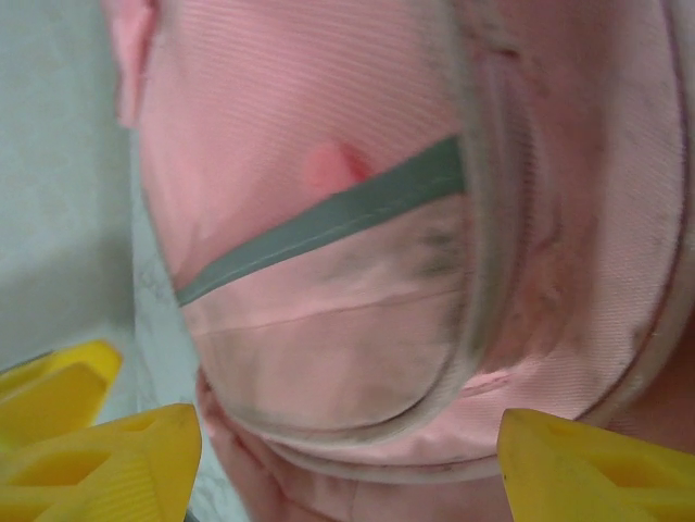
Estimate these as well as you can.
(1) Depth estimate for the surface at (53, 58), please. (in centimetres) Reply in plain English.
Solution: About 58.7 centimetres.
(2) What depth does the camera see the surface at (152, 400) at in centimetres? Reply in plain English.
Solution: The camera is 54.0 centimetres from the surface at (152, 400).
(3) how about the surface at (380, 378), is it farther than 20 centimetres from the camera
Solution: Nope
(4) Distance of the surface at (211, 191) from the lens in centimetres? Reply in plain English.
Solution: It's 15.5 centimetres away.
